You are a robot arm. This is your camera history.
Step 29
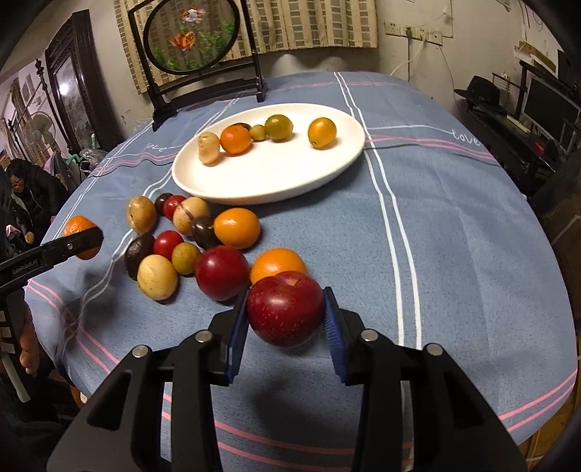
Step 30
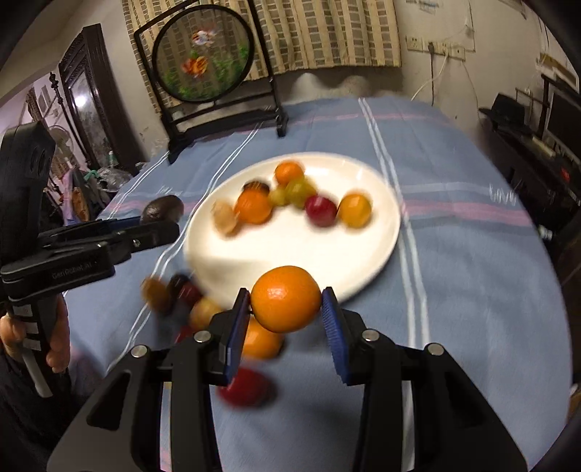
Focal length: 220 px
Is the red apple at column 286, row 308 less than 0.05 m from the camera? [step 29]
no
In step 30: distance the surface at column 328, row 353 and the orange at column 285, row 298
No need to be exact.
0.10 m
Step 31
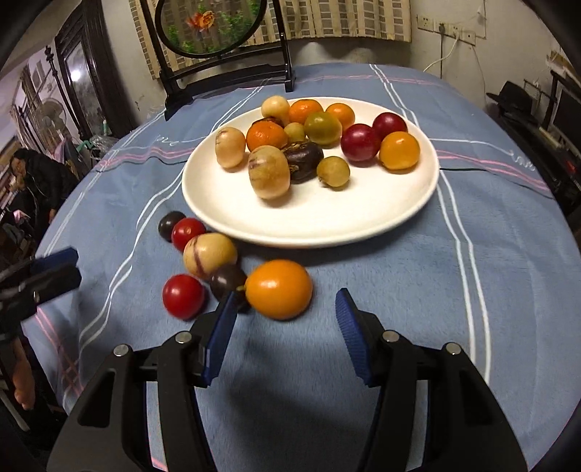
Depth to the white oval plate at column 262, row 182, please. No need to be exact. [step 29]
0.25 m
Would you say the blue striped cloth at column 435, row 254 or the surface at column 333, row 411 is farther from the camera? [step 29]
the blue striped cloth at column 435, row 254
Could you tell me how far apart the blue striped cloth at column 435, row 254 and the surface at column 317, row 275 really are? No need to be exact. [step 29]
0.10 m
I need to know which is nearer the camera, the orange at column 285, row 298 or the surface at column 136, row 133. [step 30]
the orange at column 285, row 298
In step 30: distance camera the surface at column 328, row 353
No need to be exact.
0.17 m
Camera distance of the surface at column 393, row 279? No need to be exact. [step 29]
0.15 m
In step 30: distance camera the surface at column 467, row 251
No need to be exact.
0.19 m
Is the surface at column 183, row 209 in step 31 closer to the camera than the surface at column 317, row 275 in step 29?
no
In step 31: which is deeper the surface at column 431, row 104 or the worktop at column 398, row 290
the surface at column 431, row 104
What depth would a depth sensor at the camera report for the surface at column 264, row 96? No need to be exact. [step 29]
0.51 m
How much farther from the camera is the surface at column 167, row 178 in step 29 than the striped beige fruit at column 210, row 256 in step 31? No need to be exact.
0.17 m
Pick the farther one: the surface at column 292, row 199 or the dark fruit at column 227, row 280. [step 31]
the surface at column 292, row 199
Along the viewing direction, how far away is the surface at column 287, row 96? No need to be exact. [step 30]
1.03 m
